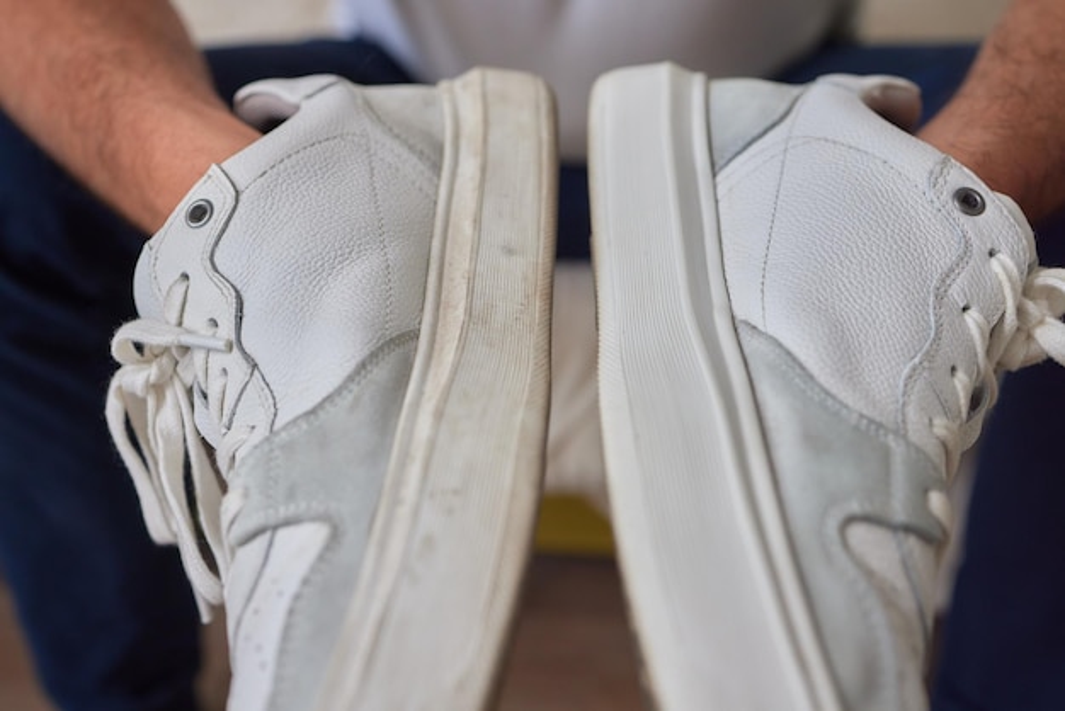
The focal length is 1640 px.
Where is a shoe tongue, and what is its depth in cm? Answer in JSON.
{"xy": [145, 288], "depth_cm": 56.0}
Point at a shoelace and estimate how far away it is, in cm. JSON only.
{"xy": [172, 441], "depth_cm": 55.4}
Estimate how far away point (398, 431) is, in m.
0.503
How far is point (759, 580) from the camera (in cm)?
46.4
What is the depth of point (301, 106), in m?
0.583
